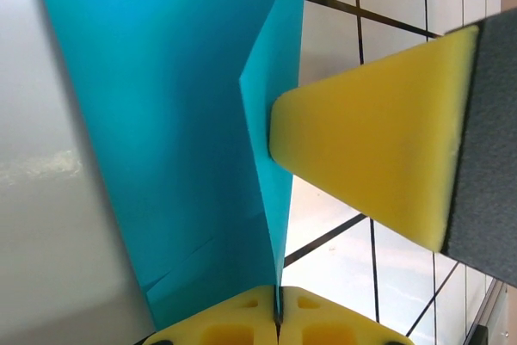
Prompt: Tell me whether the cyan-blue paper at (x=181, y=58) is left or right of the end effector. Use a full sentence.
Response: With respect to the fingers, the cyan-blue paper at (x=181, y=58) is located on the left.

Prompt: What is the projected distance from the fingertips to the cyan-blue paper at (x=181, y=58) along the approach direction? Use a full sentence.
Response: The gripper's remaining advance to be level with the cyan-blue paper at (x=181, y=58) is 2.8 centimeters.

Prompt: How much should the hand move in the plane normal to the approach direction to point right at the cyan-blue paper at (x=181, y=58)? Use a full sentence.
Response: In the gripper frame, pointing the fingers straight at the cyan-blue paper at (x=181, y=58) calls for a shift of 2.7 centimeters left and 6.1 centimeters up.

